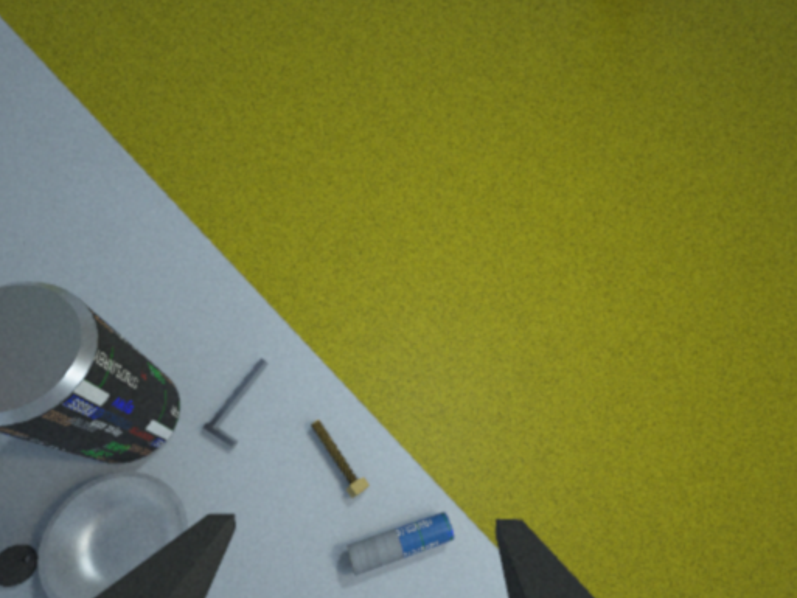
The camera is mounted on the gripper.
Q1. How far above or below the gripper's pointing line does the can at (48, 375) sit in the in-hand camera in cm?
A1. 0.8 centimetres up.

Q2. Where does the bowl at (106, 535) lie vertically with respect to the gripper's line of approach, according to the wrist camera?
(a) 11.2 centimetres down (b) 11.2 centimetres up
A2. a

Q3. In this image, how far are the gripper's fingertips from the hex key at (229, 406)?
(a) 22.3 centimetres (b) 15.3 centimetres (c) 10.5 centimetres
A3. a

